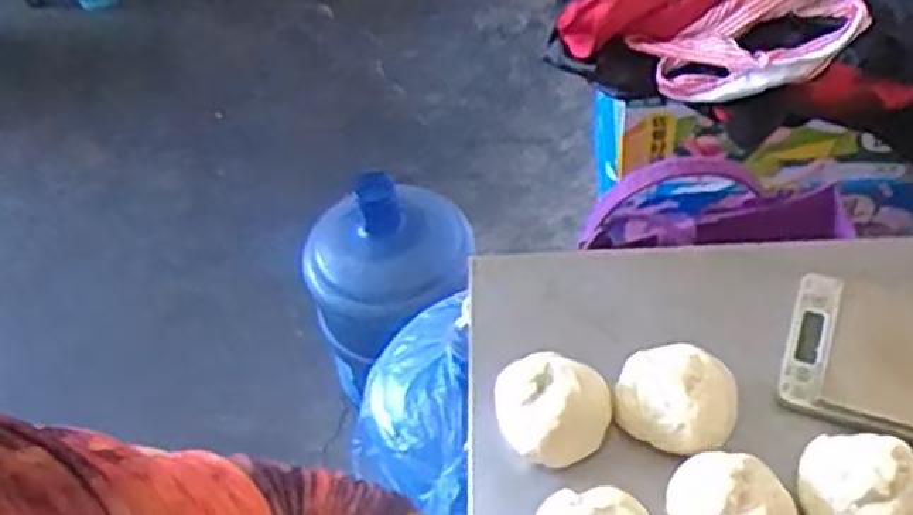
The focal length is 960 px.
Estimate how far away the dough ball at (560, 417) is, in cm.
59.9
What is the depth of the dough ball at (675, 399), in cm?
59.4
